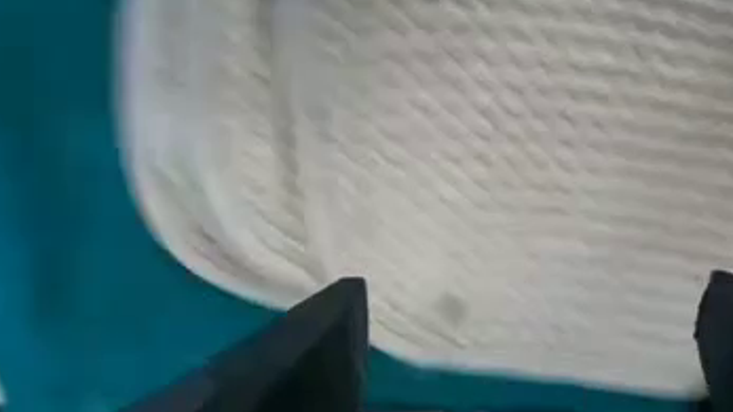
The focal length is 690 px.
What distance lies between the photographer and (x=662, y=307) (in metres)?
0.21

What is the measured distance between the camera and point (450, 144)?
0.17 meters

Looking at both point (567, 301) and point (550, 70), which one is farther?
point (567, 301)

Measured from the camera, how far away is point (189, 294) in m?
0.20

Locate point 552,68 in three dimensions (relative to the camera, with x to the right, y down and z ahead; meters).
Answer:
(0.046, -0.034, 0.163)

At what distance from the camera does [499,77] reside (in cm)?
16.4

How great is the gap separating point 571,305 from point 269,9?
12.1cm

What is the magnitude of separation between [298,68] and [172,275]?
75 mm

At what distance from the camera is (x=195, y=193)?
177 millimetres

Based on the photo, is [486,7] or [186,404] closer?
[186,404]

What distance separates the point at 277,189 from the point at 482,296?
68 millimetres

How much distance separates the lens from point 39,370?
22.0 centimetres

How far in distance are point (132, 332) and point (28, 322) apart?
27 millimetres

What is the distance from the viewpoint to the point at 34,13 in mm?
161

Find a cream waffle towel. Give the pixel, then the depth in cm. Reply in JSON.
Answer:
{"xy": [579, 87], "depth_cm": 16.6}

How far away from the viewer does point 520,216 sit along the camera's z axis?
18.4cm

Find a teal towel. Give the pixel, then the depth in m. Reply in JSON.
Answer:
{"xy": [11, 127], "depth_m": 0.175}

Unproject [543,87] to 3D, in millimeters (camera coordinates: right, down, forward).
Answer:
(44, -29, 166)

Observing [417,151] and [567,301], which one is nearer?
[417,151]
